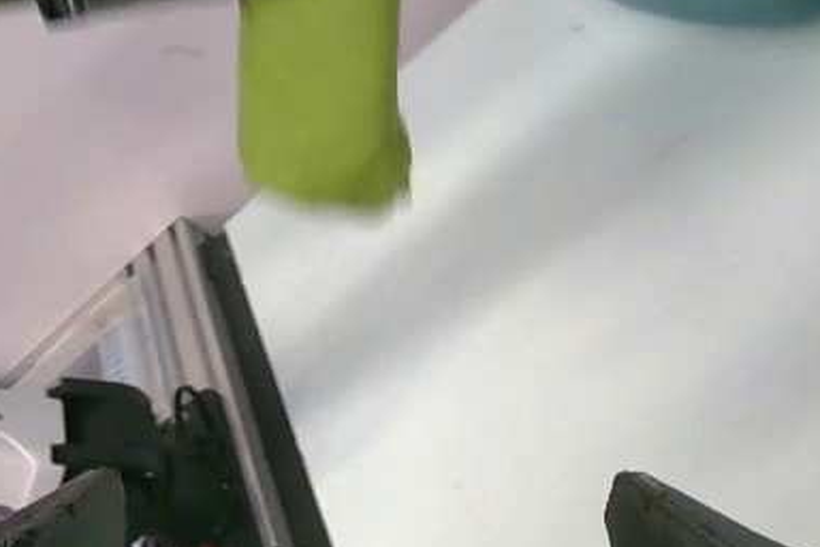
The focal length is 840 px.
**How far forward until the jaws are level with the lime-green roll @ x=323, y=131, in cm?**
9.9

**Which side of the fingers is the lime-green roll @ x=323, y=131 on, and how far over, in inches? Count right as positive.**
-0.4

